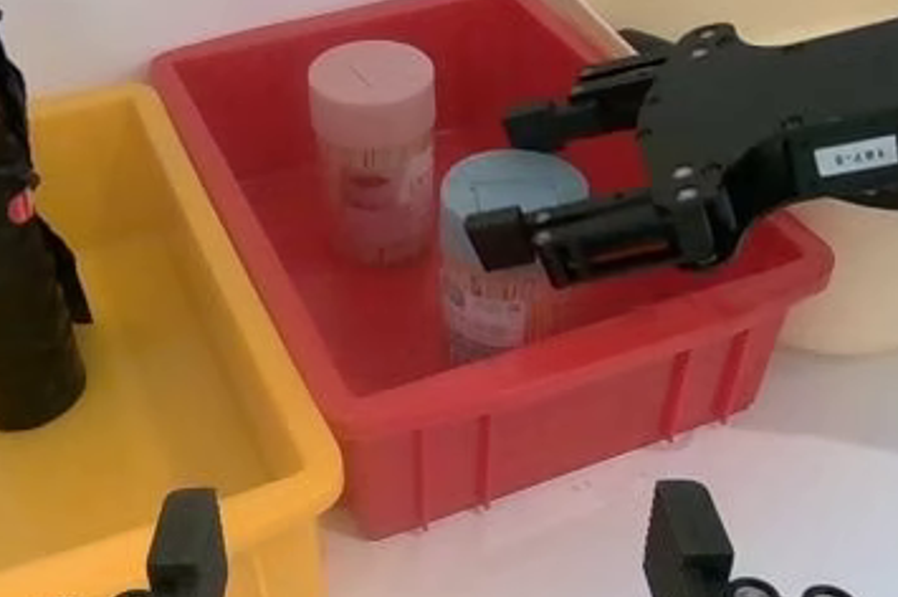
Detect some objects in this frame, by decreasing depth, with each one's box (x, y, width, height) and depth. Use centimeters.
- jar with pink lid: [309, 40, 126, 226], 38.1 cm
- jar with blue lid: [440, 149, 149, 213], 33.2 cm

